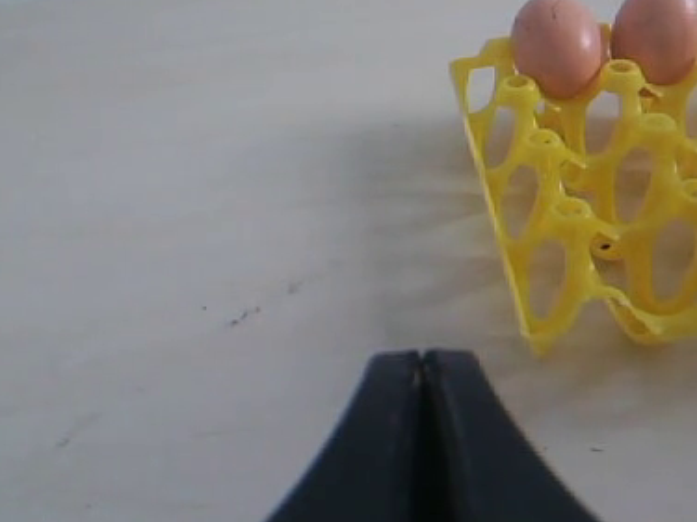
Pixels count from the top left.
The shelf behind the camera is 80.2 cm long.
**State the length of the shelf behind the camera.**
80.2 cm

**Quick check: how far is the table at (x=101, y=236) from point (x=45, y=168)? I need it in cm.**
7.4 centimeters

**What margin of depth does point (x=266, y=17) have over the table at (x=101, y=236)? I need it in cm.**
16.7 centimeters

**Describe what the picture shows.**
A dark gripper points toward a yellow plastic tray holding two brownish-pink eggs on a pale, lightly marked surface.

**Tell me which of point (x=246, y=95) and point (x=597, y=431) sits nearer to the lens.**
point (x=597, y=431)

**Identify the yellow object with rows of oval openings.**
It is a plastic egg tray.

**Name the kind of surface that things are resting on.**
A whitish tabletop with small dark marks

